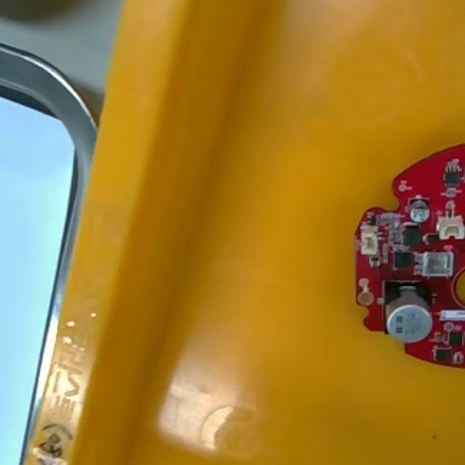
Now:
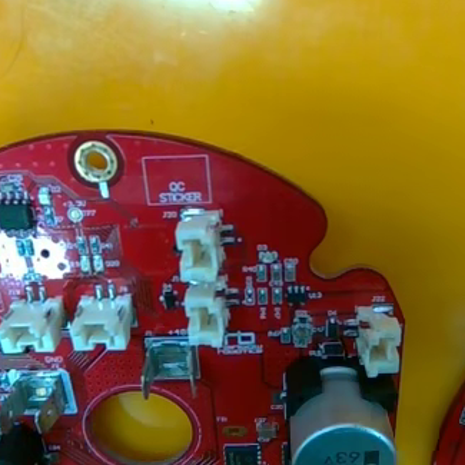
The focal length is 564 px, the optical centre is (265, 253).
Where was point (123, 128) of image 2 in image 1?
out of view
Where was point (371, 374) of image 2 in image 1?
out of view
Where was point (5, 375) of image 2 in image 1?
[421, 255]
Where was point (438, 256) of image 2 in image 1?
out of view
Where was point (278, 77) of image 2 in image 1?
out of view
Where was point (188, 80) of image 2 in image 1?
out of view
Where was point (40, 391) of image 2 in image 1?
[438, 260]
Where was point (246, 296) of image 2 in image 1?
out of view
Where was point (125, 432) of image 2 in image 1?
out of view
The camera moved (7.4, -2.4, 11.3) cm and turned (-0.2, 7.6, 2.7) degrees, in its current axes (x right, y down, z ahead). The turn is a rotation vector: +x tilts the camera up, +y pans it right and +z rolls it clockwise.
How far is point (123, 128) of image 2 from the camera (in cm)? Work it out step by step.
Match in image 1: out of view, so can't triangulate
Depth ~ 9.1 cm
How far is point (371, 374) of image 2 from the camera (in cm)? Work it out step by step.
Match in image 1: out of view, so can't triangulate
Depth ~ 8.7 cm
